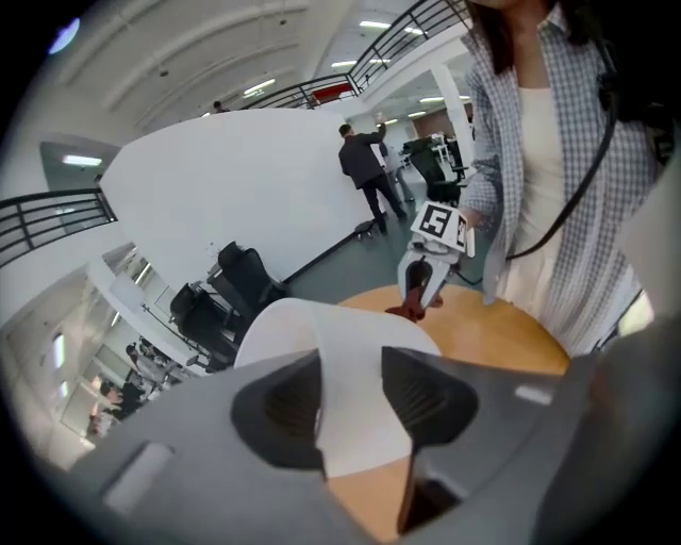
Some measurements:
Q1. Does the surface at column 234, row 342 lie farther from the camera than the surface at column 345, row 267? Return JSON.
A1. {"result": false}

Q2. Where along the depth axis is the surface at column 348, row 230, counting from the camera? (Unit: centimeters) Return JSON.
A2. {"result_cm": 264}

Q3. The surface at column 230, row 210: less than 100 cm from camera? Return JSON.
A3. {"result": false}

Q4. Looking at this photo, what's the depth of the surface at column 374, row 310? (Unit: centimeters) Return JSON.
A4. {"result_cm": 56}

Q5. Tell me the distance from the viewpoint to the surface at column 270, row 236. (Unit: centimeters) Return JSON.
A5. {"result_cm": 215}

Q6. Tell me the distance from the camera to the surface at column 431, row 176. (Unit: centimeters) Return JSON.
A6. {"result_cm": 163}

